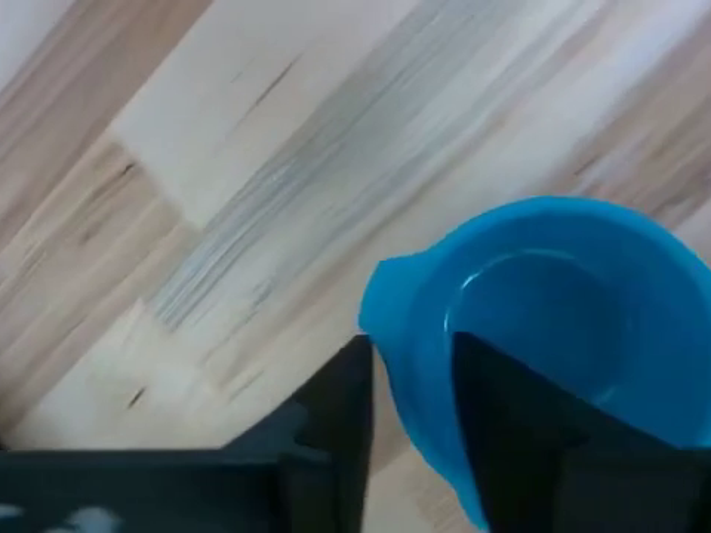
| point column 42, row 79 depth | 154 mm |
| relative depth point column 691, row 99 wrt point column 664, row 373 | 21 mm |
| front-most of point column 344, row 470, point column 384, row 243 | Point column 344, row 470 |
